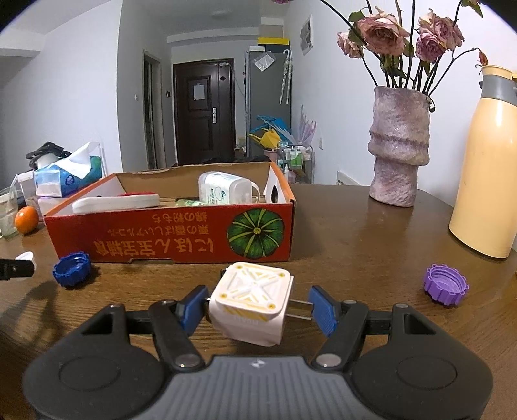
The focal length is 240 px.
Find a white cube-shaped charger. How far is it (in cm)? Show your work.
Pixel: (250, 304)
Edges: (211, 295), (286, 310)
Size in the image = √((286 - 211)² + (310 - 295)²) = 76 px
Real size ≈ 3.9 cm
Depth = focal length · real size / size in the image = 240 · 3.9 / 76 = 12.3 cm
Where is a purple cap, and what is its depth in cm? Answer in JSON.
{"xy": [446, 288], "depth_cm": 19.5}
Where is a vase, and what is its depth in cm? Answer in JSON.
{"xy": [399, 145], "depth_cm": 37.9}
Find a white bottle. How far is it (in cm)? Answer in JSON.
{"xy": [223, 191], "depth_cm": 34.6}
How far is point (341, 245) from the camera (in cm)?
30.5
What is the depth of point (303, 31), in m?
1.638
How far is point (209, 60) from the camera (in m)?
3.626
